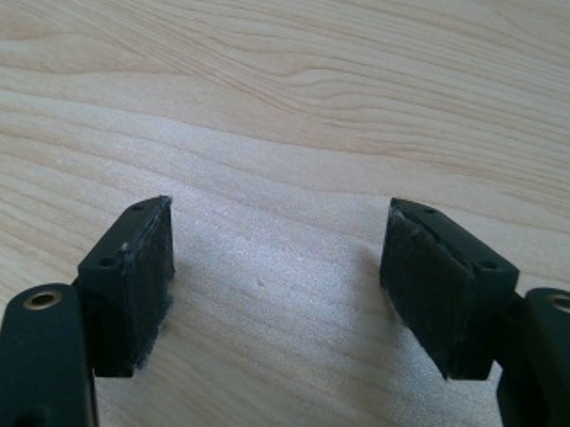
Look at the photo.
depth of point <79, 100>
131 mm
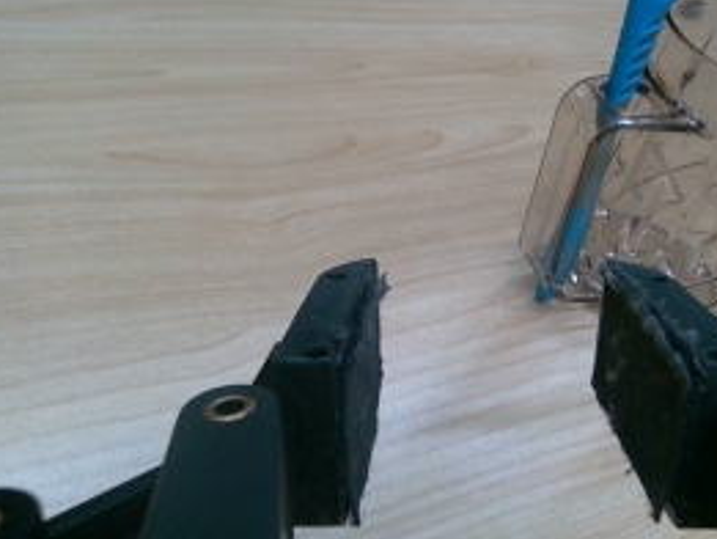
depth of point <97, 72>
280 mm
